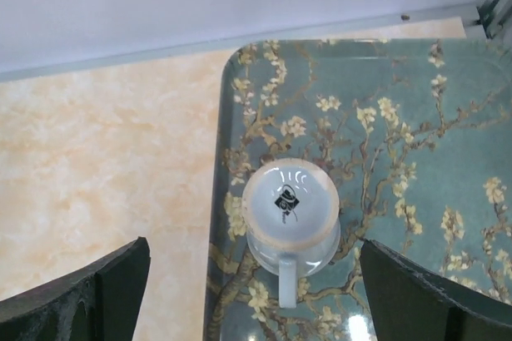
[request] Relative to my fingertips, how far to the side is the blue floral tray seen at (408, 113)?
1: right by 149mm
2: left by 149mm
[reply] 1
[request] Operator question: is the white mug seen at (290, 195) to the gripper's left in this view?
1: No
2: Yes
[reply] 1
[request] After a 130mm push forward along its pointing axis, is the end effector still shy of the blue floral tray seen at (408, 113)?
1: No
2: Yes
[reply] 2
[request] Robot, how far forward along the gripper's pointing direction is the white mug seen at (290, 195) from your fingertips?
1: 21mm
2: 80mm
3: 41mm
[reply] 2
